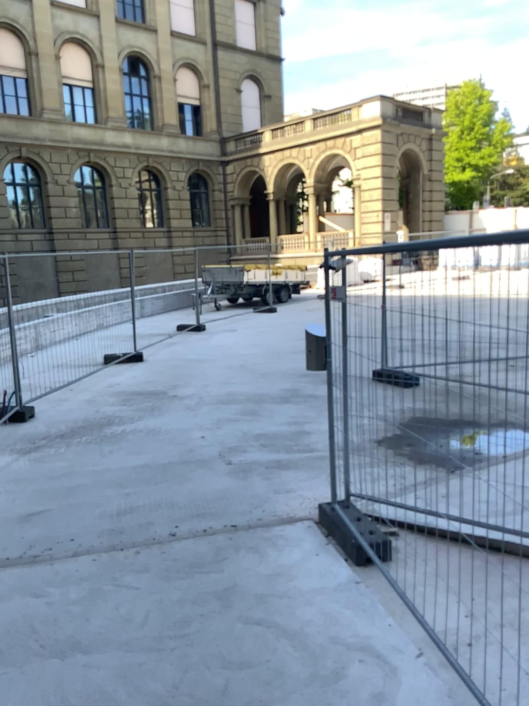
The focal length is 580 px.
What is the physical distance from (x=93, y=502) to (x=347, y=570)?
233 centimetres

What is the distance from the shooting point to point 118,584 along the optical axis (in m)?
3.35

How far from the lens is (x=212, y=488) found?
16.4 ft

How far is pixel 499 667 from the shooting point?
2670mm

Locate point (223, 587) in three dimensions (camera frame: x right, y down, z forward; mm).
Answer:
(-225, 1358, 3254)

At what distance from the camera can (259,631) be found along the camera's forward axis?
278 cm

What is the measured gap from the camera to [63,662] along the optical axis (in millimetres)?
2629

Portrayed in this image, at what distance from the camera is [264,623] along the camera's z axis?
285 centimetres

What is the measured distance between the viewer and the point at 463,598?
3.24 m

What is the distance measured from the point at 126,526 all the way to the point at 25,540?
2.29 ft

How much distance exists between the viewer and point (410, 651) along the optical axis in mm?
2543

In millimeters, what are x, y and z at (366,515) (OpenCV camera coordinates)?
(762, 1259, 4285)

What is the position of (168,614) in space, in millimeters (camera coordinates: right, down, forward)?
(-491, 1389, 2988)

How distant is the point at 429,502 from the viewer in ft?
14.4
